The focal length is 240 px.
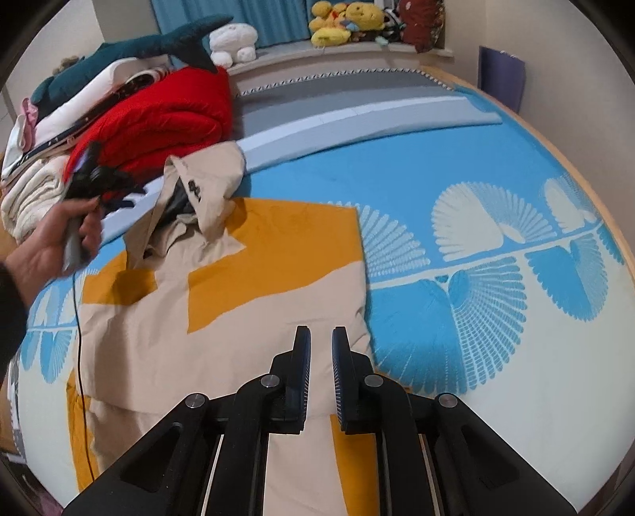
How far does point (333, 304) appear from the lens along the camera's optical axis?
11.39 inches

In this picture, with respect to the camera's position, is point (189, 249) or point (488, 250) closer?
point (488, 250)

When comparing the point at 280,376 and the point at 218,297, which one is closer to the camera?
the point at 280,376

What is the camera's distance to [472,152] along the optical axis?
1.398 feet

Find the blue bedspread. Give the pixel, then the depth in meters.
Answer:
(436,178), 0.392 meters

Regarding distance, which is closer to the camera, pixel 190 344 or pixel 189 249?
pixel 190 344

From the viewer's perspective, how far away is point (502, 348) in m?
0.231

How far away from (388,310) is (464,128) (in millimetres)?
552

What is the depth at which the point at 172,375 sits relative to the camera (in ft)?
0.871

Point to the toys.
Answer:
(345, 20)

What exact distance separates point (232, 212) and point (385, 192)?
0.255 m

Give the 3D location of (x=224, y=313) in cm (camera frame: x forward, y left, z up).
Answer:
(30.6, 12.6, -6.1)

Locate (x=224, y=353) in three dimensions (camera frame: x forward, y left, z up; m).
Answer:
(0.278, 0.118, -0.106)

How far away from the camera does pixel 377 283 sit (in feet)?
1.008

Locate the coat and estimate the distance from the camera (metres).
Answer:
(222, 317), 0.304 metres

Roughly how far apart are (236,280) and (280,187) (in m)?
0.199

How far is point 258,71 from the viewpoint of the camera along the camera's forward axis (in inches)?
29.26

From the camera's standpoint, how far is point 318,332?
27.5cm

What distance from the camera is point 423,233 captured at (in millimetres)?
334

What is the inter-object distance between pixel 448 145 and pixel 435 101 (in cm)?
24.8

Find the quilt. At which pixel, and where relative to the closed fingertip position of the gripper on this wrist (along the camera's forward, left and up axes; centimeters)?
[166, 115], offset (27.6, 35.3, 38.9)
